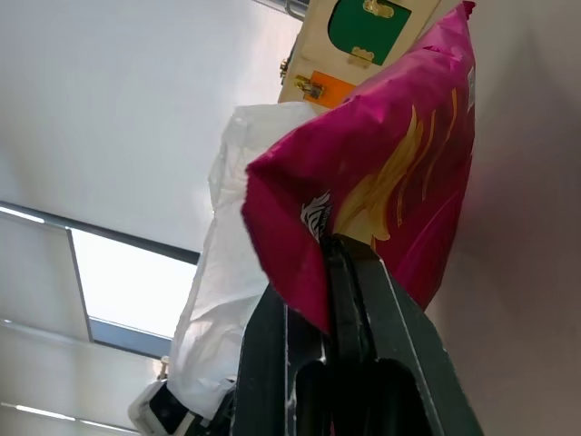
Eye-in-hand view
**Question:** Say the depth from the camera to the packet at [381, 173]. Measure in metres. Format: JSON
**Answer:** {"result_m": 0.098}

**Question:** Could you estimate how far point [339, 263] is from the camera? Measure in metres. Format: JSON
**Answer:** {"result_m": 0.074}

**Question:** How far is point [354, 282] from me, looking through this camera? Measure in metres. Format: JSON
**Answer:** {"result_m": 0.071}

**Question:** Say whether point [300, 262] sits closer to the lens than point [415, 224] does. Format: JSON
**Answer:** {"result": true}

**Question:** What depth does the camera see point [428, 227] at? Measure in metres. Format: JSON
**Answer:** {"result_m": 0.153}

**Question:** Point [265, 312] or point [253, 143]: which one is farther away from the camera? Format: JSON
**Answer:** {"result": "point [253, 143]"}

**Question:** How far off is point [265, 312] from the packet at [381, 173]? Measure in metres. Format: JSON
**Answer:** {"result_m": 0.052}

